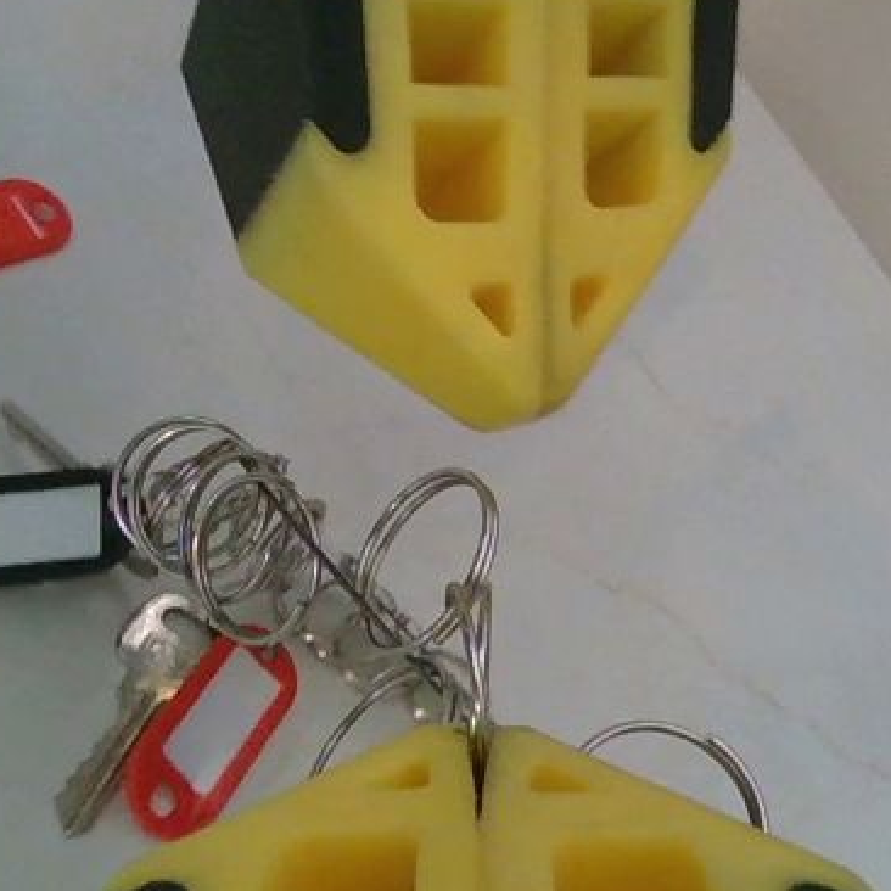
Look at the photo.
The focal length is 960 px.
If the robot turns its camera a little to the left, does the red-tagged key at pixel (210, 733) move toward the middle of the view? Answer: yes
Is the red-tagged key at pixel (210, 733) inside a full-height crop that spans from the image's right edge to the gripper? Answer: no
